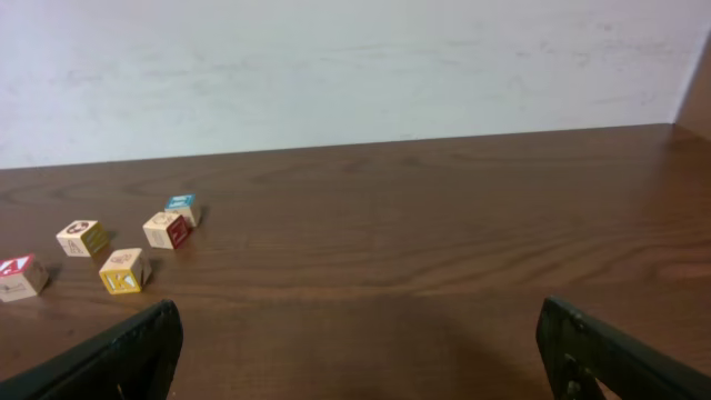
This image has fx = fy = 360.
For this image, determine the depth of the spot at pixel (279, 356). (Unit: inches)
The distance between the lens and the spot at pixel (279, 356) is 11.0 inches.
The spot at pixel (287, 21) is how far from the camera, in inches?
The estimated depth of the spot at pixel (287, 21) from the camera is 19.9 inches.
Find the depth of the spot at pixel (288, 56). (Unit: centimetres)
The spot at pixel (288, 56) lies at roughly 53.0 centimetres from the camera.
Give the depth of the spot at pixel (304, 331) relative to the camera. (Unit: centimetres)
Measured from the camera, the spot at pixel (304, 331) is 29.6 centimetres away.
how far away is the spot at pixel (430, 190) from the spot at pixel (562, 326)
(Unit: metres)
In the real scene, the spot at pixel (562, 326) and the spot at pixel (430, 190) are separated by 0.396 metres, point to point.
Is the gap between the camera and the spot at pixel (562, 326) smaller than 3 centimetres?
No.
